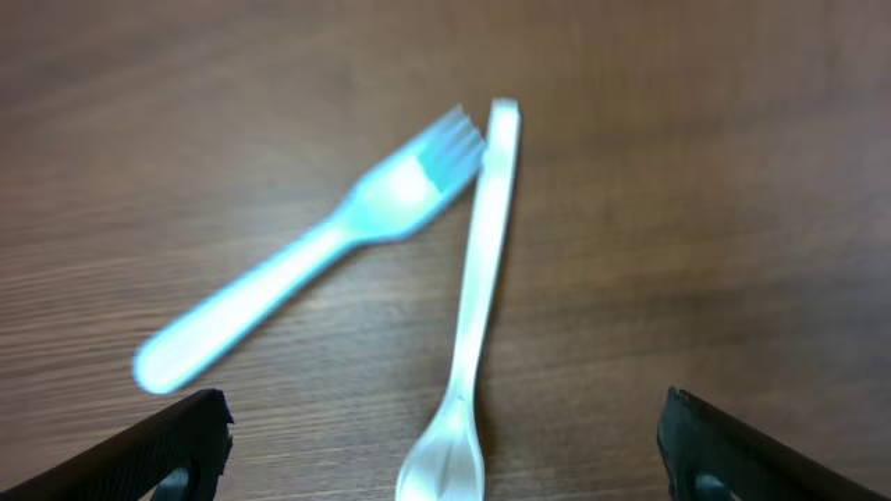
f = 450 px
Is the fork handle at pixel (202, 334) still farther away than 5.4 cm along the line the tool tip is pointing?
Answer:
Yes.
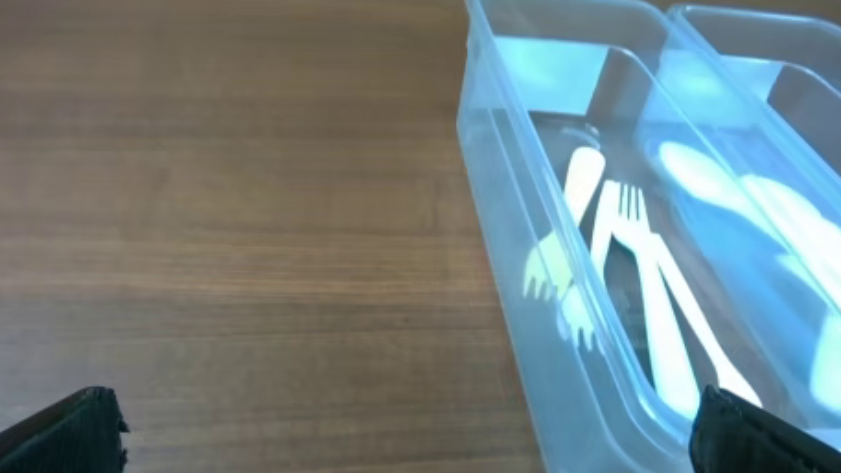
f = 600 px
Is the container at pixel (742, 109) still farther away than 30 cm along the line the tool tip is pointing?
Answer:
No.
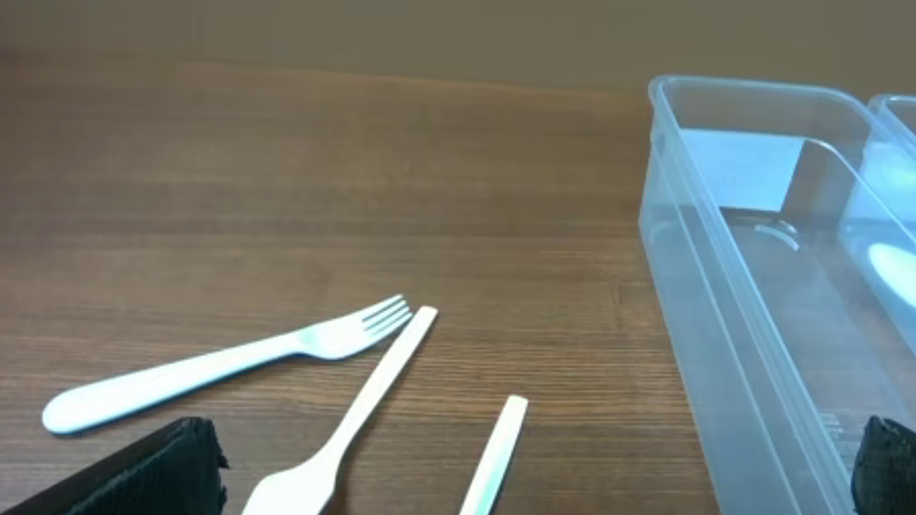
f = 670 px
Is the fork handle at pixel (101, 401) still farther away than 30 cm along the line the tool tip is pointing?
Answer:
No.
